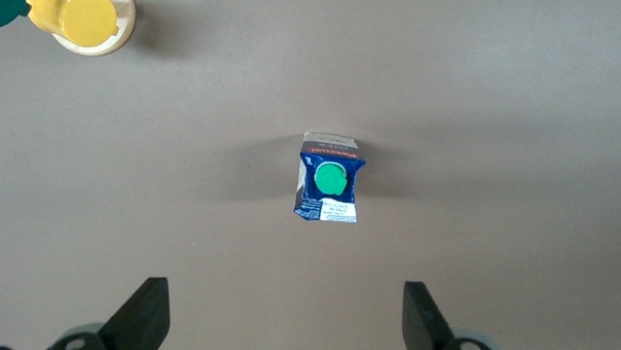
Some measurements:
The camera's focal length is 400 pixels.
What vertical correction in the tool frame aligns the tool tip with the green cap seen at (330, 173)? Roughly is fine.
Up 2 cm.
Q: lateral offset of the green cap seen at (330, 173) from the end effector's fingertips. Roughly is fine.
Right 3 cm.
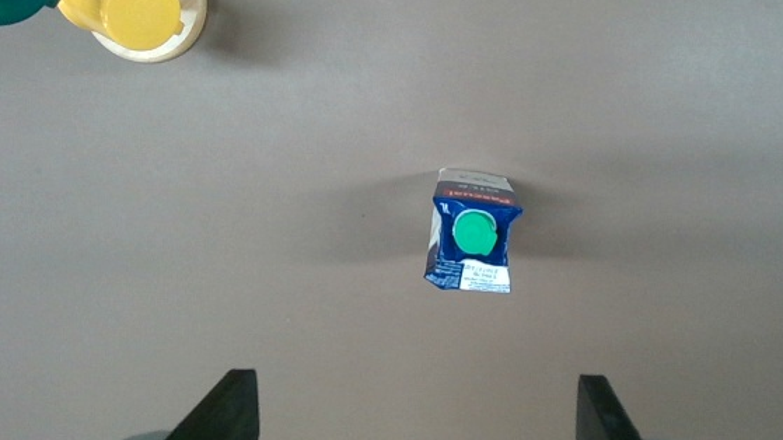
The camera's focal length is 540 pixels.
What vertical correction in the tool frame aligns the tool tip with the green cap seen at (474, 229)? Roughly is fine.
Up 2 cm.
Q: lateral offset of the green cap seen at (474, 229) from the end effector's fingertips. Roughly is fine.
Right 3 cm.
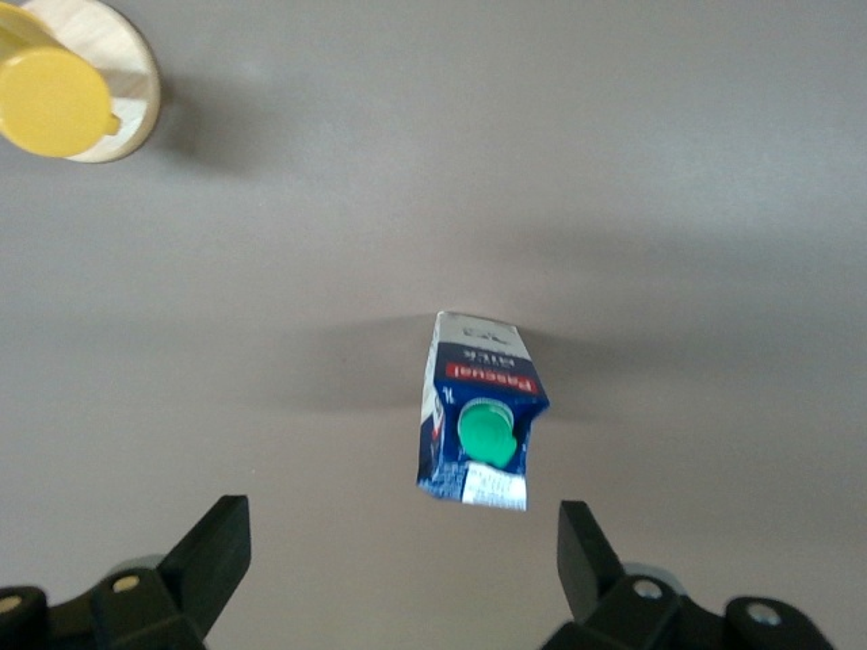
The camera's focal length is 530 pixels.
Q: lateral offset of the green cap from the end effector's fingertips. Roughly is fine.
Right 4 cm.
